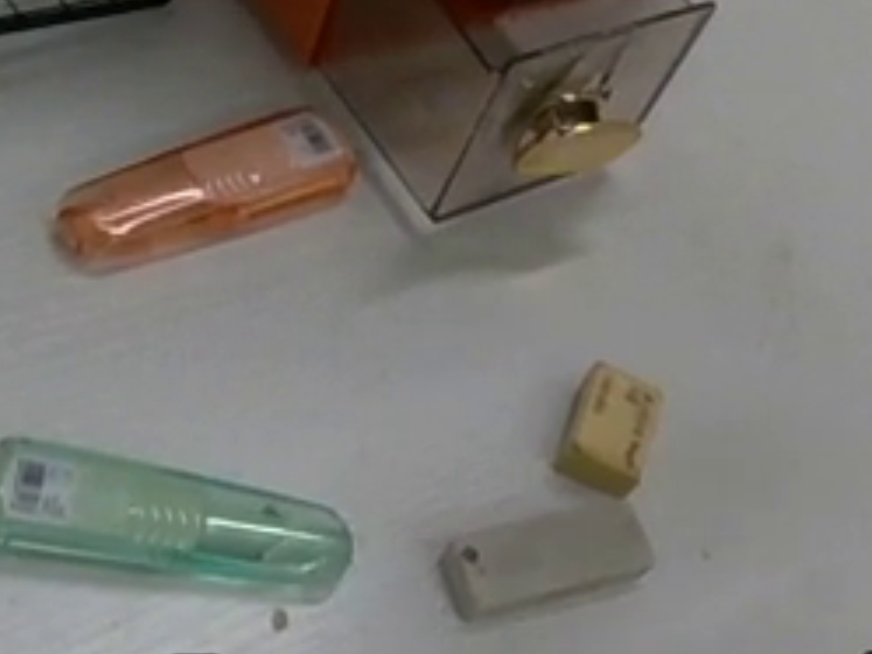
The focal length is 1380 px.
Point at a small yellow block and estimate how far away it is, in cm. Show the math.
Location: (614, 417)
Edges: (569, 416), (649, 442)
Size in the image = sqrt((649 - 569)^2 + (442 - 416)^2) = 84 px
Actual size: about 2.4 cm
Depth = focal length * actual size / size in the image = 1380 * 2.4 / 84 = 39.4 cm
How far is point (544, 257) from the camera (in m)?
0.415
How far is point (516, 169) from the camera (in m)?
0.387
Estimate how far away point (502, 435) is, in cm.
38.0
